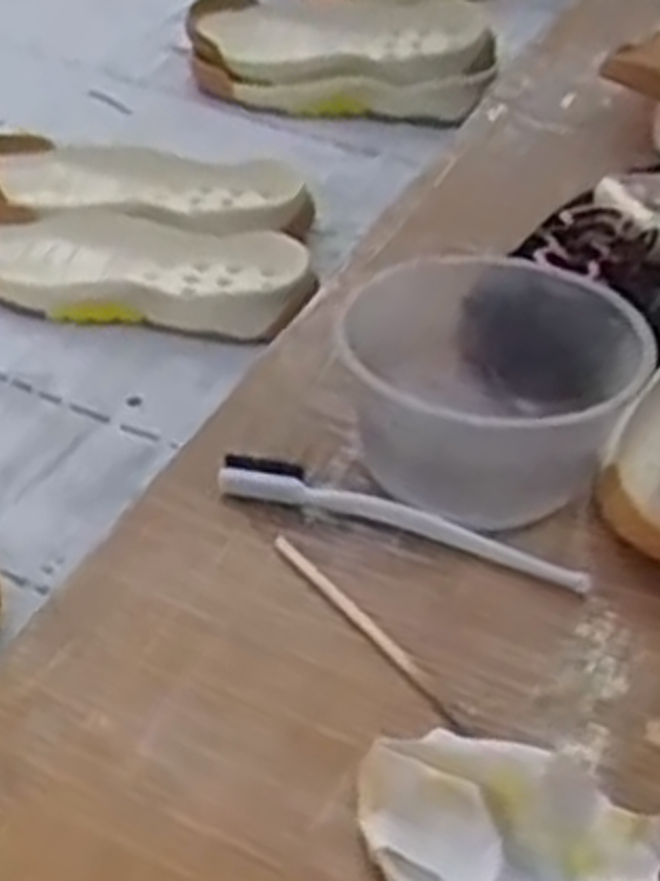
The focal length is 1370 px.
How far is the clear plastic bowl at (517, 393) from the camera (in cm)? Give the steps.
Opposite edges: (335, 352), (658, 352)
Actual size across the line of sight ~ 15.2 cm
Size in pixels = 658 - 335 = 323 px
Depth = focal length * actual size / size in pixels = 1370 * 15.2 / 323 = 64.5 cm
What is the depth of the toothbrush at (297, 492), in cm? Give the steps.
Opposite edges: (218, 472), (592, 579)
Actual size across the line of sight ~ 17.5 cm
Size in pixels = sqrt((592 - 218)**2 + (579 - 472)**2) = 389 px
Depth = focal length * actual size / size in pixels = 1370 * 17.5 / 389 = 61.6 cm
